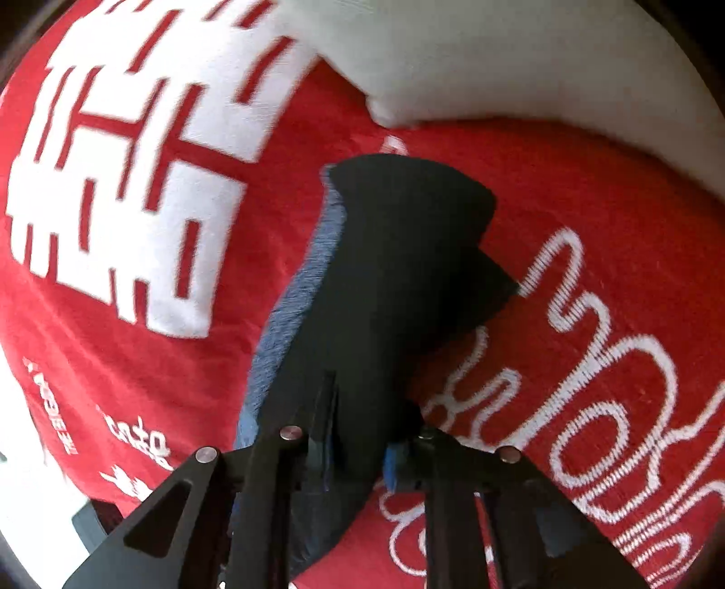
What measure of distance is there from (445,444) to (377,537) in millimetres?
96

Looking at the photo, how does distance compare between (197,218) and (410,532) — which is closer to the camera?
(410,532)

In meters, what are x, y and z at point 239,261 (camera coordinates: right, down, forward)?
(-0.102, -0.041, 0.226)

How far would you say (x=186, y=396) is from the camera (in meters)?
0.281

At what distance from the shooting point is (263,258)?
9.12 inches

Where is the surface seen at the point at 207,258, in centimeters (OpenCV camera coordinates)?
(-12.6, -4.2, 21.1)

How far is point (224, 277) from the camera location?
0.751 ft

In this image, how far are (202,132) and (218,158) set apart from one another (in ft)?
0.088

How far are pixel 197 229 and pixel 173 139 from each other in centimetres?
8.0

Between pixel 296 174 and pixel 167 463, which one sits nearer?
pixel 296 174

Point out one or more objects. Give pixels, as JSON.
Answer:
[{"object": "pants", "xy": [385, 281]}]

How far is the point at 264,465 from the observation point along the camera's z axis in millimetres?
64

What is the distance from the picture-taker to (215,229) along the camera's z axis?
200 mm

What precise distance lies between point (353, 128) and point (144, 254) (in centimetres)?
19.7

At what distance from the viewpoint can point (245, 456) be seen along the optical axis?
72 mm

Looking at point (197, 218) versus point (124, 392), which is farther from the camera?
point (124, 392)

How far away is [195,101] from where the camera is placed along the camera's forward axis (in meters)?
0.142

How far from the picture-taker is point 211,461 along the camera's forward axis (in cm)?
6.4
